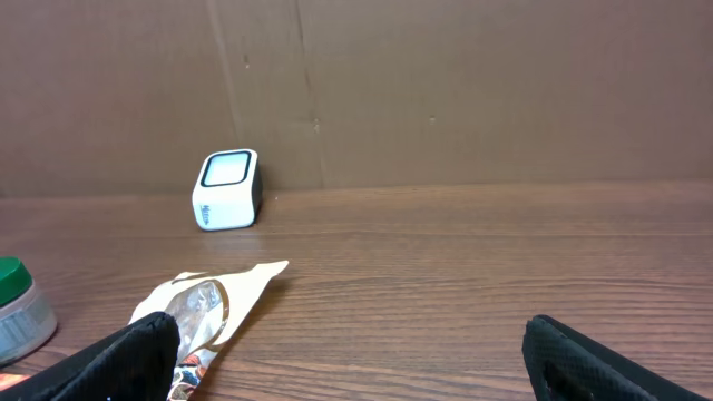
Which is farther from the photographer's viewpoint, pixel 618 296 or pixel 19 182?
pixel 19 182

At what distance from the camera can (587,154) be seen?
0.547m

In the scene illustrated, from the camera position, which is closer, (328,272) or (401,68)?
(328,272)

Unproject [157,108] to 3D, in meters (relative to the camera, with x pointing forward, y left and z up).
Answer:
(0.641, 0.350, 0.162)

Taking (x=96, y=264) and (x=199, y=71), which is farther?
(x=199, y=71)

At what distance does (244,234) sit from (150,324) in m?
0.458

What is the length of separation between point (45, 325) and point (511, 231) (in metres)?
0.532

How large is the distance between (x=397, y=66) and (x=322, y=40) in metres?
0.119

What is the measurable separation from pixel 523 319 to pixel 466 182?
0.999 feet

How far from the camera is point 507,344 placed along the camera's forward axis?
30.6cm

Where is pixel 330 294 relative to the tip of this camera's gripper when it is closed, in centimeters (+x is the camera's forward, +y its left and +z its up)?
(29.5, 2.5, -6.8)

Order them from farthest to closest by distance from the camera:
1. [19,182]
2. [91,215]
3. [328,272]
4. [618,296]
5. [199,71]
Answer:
1. [19,182]
2. [91,215]
3. [199,71]
4. [328,272]
5. [618,296]

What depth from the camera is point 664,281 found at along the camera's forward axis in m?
0.353

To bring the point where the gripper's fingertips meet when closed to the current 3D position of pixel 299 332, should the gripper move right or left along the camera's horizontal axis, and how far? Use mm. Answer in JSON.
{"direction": "left", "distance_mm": 52}

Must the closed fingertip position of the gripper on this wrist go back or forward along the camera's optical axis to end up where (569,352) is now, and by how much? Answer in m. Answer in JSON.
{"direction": "back", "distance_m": 0.019}

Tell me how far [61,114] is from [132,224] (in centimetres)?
28.8

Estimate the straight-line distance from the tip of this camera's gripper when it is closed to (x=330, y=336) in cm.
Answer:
25.9

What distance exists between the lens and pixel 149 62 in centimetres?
60.7

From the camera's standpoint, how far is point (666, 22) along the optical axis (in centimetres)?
46.2

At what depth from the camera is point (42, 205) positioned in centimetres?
72.1

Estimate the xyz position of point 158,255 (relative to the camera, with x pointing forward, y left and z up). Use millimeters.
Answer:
(497, 269, -78)

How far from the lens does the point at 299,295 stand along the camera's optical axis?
393 mm

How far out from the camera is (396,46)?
1.737ft

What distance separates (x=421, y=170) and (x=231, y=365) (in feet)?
1.351

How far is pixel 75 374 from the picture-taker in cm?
6.2

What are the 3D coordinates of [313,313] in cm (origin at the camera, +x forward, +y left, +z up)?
(36.5, 4.0, -11.6)

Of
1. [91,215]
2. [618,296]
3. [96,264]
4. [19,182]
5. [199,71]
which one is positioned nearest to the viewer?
[618,296]
